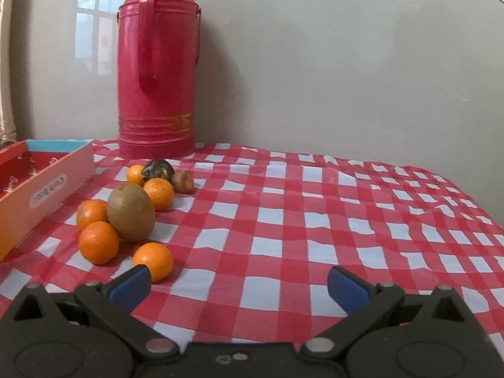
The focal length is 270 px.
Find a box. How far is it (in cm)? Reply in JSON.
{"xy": [18, 192], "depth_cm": 22.0}
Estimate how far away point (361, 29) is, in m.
0.431
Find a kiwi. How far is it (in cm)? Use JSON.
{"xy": [131, 211], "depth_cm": 23.4}
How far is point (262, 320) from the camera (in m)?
0.187
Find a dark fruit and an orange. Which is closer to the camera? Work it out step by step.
Dark fruit: pixel (157, 169), depth ≈ 34.4 cm
Orange: pixel (99, 239), depth ≈ 21.1 cm
Comparison: 21.1 < 34.4
Answer: orange
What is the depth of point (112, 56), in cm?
52.0
